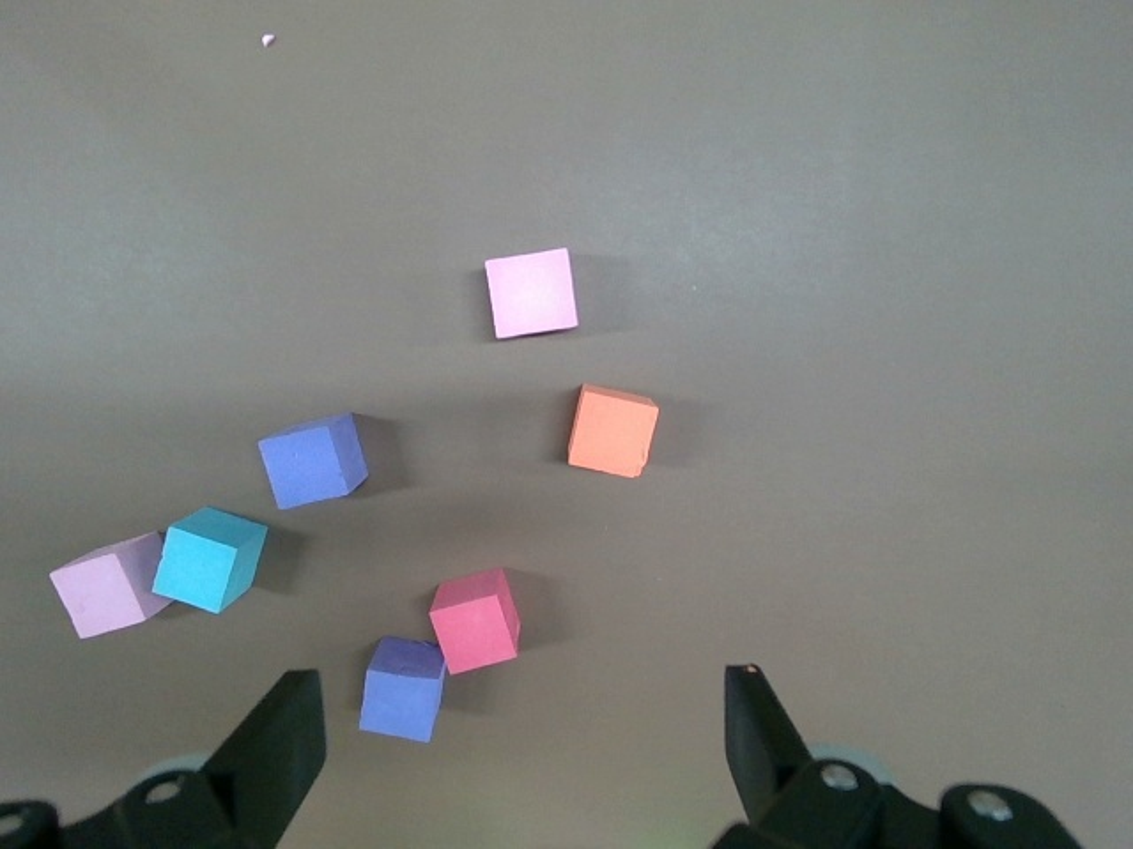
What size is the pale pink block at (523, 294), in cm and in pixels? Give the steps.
Actual size ≈ 6.3 cm
Endpoints: (490, 299), (572, 287)
Size in the image = √((572 - 490)² + (299 - 287)²) = 83 px
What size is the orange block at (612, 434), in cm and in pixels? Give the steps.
Actual size ≈ 6.4 cm
Endpoints: (604, 470), (622, 391)
Size in the image = √((622 - 604)² + (470 - 391)²) = 81 px
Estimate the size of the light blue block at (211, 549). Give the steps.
Actual size ≈ 8.3 cm
Endpoints: (194, 606), (224, 511)
Size in the image = √((224 - 194)² + (606 - 511)²) = 100 px
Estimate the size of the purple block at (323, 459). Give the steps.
Actual size ≈ 7.4 cm
Endpoints: (268, 475), (360, 449)
Size in the image = √((360 - 268)² + (475 - 449)²) = 96 px
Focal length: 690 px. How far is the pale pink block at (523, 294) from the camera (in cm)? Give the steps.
Distance = focal length × actual size / size in the image = 690 × 6.3 / 83 = 52.4 cm
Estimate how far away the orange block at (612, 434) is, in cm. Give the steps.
Distance = focal length × actual size / size in the image = 690 × 6.4 / 81 = 54.5 cm
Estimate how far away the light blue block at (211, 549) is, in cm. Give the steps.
Distance = focal length × actual size / size in the image = 690 × 8.3 / 100 = 57.3 cm
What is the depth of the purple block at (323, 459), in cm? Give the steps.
Distance = focal length × actual size / size in the image = 690 × 7.4 / 96 = 53.2 cm
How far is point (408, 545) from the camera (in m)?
0.616
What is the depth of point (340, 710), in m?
0.645
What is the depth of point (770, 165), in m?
0.554
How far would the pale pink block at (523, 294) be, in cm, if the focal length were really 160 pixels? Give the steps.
Distance = focal length × actual size / size in the image = 160 × 6.3 / 83 = 12.1 cm
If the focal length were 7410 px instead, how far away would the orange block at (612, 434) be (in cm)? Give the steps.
Distance = focal length × actual size / size in the image = 7410 × 6.4 / 81 = 585.5 cm
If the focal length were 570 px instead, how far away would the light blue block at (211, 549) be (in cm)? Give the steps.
Distance = focal length × actual size / size in the image = 570 × 8.3 / 100 = 47.3 cm
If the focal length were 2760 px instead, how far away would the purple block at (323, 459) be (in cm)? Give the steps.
Distance = focal length × actual size / size in the image = 2760 × 7.4 / 96 = 212.8 cm
